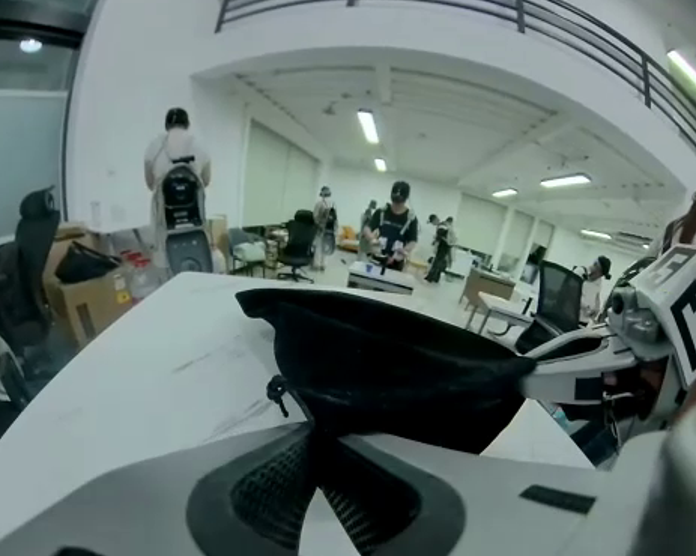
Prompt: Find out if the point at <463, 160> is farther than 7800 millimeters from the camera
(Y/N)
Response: N

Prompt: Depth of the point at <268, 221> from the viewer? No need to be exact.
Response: 454 centimeters

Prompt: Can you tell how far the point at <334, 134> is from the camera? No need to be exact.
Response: 466 centimeters

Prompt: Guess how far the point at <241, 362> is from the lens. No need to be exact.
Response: 26 centimeters

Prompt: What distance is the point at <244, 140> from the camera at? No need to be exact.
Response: 299 centimeters

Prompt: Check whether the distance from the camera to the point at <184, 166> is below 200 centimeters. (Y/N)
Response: Y

